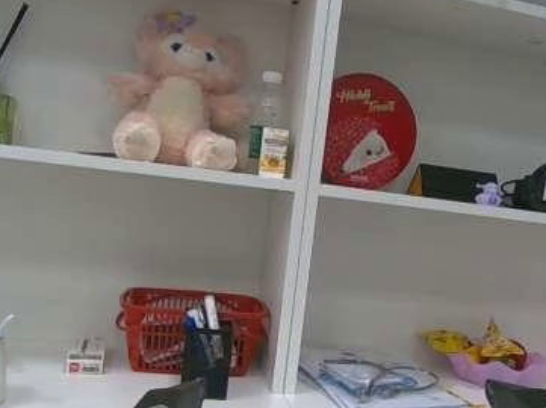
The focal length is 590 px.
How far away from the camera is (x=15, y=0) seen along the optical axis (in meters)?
1.06

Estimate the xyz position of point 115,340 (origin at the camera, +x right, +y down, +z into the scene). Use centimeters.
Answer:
(-29.0, 25.5, 109.8)

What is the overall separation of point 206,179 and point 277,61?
1.217 feet

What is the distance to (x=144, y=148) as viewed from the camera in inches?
35.53

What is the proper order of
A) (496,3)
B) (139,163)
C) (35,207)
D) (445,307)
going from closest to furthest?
(139,163) < (496,3) < (35,207) < (445,307)

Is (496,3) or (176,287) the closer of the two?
(496,3)

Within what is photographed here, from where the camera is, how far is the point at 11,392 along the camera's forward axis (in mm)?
821

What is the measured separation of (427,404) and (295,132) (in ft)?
1.58

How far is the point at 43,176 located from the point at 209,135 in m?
0.31

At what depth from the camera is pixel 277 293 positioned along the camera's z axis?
967 mm

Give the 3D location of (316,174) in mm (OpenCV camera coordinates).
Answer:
(69, -44, 914)

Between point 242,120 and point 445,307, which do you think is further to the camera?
point 445,307

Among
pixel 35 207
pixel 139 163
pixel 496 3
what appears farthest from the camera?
pixel 35 207

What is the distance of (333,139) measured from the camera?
106.1 centimetres

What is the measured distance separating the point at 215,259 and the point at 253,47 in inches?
15.73

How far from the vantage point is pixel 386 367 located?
1.00 m

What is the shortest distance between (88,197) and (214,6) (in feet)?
1.35

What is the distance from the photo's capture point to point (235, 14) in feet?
3.65

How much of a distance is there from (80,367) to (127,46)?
0.56 metres

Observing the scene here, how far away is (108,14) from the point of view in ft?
3.55

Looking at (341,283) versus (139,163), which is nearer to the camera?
(139,163)

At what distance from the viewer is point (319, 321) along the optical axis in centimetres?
116.5

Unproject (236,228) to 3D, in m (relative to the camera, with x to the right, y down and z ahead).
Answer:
(-0.067, 0.049, 1.132)
